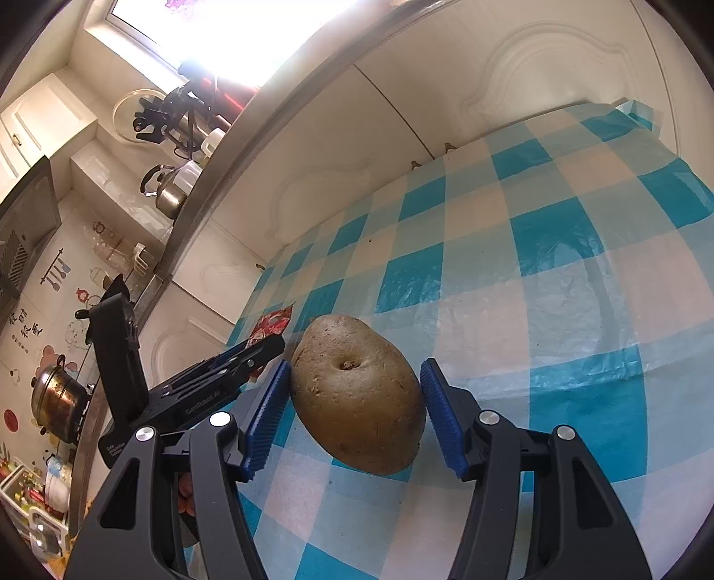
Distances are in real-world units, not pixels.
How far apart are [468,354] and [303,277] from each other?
0.854 ft

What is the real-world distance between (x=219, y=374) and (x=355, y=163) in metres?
0.314

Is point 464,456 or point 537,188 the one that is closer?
point 464,456

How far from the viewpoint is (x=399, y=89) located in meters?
0.252

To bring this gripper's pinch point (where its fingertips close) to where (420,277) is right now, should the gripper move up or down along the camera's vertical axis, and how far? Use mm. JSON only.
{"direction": "up", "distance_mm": 50}

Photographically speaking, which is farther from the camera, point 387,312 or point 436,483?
point 387,312

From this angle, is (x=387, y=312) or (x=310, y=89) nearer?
(x=387, y=312)

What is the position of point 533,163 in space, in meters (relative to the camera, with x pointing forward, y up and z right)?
(0.183, 0.114, 0.151)

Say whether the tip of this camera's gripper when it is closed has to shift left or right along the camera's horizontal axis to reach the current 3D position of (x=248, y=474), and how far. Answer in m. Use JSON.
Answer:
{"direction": "left", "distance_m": 0.031}

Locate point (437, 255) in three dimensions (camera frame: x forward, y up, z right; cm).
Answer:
(20.2, 3.0, 6.0)

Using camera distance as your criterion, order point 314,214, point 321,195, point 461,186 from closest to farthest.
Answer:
point 461,186 → point 321,195 → point 314,214

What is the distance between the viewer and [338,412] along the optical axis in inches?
3.80

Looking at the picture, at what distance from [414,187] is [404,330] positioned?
0.197 metres

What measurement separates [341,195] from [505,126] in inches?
10.10

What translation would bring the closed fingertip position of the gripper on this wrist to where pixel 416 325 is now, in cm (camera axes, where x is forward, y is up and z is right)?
(4.6, 1.7, 3.6)

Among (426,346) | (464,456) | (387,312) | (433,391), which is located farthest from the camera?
(387,312)

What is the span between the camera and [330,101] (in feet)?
0.919

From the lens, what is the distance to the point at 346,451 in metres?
0.094

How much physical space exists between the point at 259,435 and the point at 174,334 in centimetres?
85.8

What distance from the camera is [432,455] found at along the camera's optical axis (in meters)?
0.113

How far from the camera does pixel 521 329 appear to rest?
121mm

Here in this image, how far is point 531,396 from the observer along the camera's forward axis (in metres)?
0.098

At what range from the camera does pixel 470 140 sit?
0.282m

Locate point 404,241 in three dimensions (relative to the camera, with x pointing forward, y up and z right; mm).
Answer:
(244, 49, 42)

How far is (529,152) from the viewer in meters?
0.193

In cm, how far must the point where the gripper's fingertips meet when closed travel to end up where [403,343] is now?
5.2

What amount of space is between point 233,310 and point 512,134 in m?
0.839
